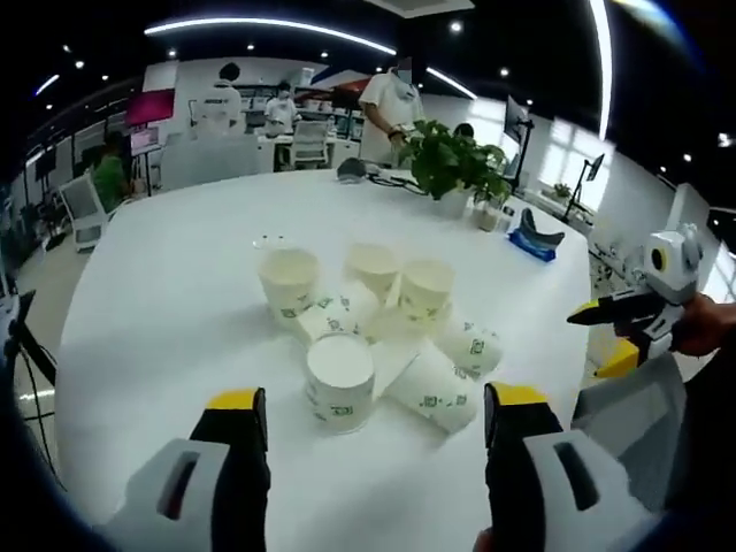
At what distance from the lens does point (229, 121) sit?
5.125 ft

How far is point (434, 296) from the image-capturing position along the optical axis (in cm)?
27.7

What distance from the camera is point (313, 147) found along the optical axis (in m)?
2.74

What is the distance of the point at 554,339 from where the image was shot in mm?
349

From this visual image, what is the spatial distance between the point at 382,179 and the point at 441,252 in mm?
628

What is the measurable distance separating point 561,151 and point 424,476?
590.4cm

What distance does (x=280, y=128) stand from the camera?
3.05 metres

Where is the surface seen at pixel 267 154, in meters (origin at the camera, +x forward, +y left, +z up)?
(2.333, 1.211, 1.379)

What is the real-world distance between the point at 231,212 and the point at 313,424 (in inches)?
22.40

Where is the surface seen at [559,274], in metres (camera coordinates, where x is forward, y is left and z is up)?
(0.595, -0.580, 0.004)

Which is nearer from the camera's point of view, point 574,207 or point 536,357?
point 536,357

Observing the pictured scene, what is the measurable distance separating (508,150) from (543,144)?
878mm

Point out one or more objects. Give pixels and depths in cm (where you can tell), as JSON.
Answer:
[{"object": "white table", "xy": [161, 299]}, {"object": "paper cups", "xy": [343, 374], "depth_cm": 16.7}]

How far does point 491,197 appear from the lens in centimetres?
70.6

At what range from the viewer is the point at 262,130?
324.0cm

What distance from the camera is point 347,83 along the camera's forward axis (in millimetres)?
4483

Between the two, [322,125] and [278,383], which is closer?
[278,383]
